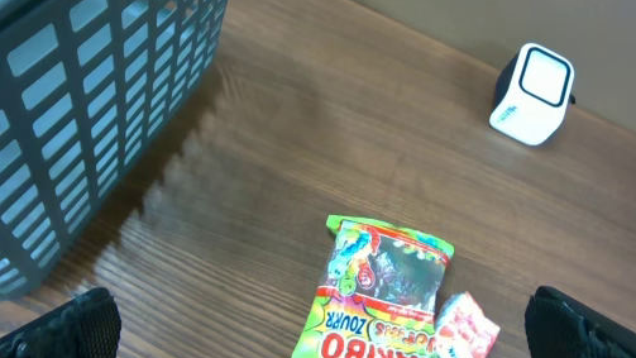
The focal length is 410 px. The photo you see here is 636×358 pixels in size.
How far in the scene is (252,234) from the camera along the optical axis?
41.4 centimetres

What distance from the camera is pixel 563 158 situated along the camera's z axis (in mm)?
612

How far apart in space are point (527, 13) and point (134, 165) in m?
0.59

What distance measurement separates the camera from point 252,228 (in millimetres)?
418

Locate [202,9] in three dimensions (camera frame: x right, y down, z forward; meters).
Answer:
(-0.098, -0.144, 0.345)

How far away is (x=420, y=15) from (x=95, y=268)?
588 mm

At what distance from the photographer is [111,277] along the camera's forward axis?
1.177 ft

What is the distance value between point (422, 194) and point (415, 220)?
4.1cm

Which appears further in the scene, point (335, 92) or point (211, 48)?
point (335, 92)

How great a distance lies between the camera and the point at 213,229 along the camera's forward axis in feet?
1.33

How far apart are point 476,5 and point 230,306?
0.56 meters

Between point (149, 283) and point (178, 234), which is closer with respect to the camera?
point (149, 283)

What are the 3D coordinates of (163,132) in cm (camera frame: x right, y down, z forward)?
(-16.8, -5.1, 44.8)

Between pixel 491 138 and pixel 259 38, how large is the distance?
1.187ft

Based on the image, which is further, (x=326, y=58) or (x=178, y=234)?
(x=326, y=58)

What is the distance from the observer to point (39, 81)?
19.0cm

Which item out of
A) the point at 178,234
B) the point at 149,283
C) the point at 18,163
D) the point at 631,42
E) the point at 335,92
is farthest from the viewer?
the point at 631,42

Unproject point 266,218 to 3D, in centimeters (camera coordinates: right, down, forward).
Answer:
(-5.3, 4.0, 42.7)

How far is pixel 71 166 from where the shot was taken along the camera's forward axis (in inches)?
10.49

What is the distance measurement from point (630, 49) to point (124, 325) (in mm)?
755

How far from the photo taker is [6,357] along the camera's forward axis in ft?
0.22

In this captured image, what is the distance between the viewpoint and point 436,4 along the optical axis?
2.107 ft

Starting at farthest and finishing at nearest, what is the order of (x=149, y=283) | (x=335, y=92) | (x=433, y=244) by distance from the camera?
(x=335, y=92) → (x=433, y=244) → (x=149, y=283)
